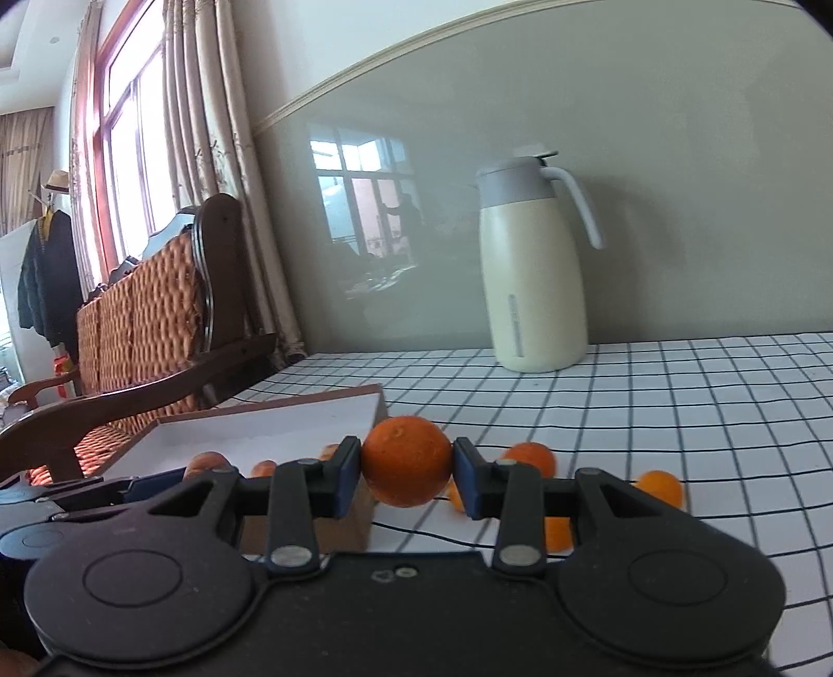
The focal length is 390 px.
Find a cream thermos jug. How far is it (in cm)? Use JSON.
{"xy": [527, 248], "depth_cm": 43.3}
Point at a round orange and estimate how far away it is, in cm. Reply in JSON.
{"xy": [542, 454], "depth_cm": 25.6}
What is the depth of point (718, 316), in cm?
43.2
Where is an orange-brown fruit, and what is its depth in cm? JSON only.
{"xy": [406, 454], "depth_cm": 12.3}
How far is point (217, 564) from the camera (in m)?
0.05
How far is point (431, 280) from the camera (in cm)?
66.5
